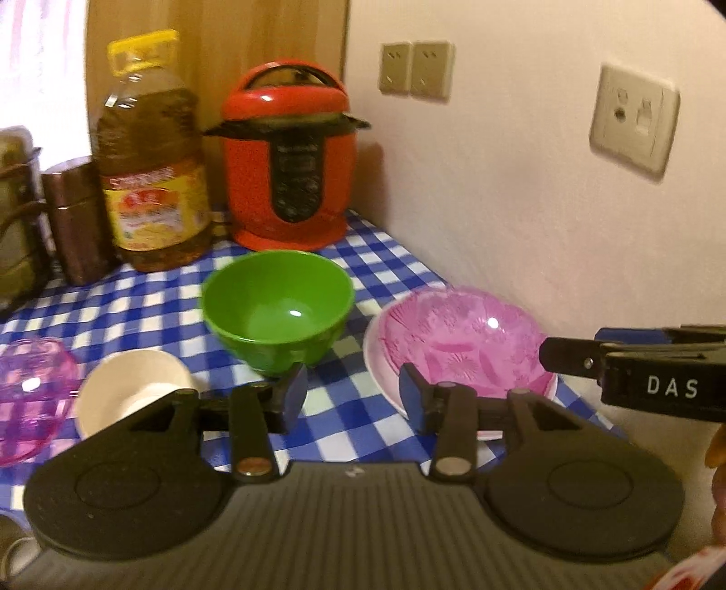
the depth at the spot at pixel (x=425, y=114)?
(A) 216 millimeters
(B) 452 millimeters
B

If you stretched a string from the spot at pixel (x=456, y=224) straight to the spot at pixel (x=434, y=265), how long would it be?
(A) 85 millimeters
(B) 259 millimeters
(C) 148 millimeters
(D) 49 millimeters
A

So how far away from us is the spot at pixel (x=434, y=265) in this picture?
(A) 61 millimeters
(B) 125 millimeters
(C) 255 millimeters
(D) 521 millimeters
D

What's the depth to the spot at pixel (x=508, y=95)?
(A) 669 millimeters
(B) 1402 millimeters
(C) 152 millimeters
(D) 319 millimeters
D

